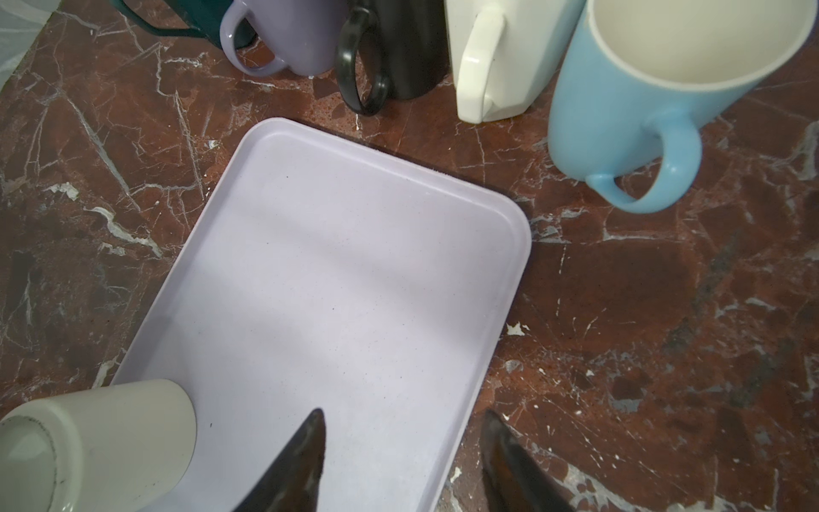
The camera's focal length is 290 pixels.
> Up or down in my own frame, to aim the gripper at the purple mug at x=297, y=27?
up
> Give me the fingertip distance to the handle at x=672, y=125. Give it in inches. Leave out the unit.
6.3
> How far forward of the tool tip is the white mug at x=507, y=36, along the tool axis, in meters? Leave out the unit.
0.127
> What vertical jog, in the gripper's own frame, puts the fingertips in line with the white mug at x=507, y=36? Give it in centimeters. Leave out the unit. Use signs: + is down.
-11.9
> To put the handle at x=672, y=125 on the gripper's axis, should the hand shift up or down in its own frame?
up
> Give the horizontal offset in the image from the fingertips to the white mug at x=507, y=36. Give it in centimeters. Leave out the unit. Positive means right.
5.7
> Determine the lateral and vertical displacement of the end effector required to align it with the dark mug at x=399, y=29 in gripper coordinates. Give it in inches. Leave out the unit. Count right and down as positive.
(-0.1, -5.2)
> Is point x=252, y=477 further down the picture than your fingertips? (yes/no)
Yes
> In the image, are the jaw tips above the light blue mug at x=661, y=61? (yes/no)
No
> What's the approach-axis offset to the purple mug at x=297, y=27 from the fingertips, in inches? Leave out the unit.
9.1
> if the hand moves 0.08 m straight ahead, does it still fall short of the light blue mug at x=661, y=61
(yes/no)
Yes
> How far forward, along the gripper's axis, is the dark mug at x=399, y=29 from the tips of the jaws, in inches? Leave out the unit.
7.3
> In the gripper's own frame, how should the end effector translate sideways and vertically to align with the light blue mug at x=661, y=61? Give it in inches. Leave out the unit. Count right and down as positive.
(5.9, -4.3)
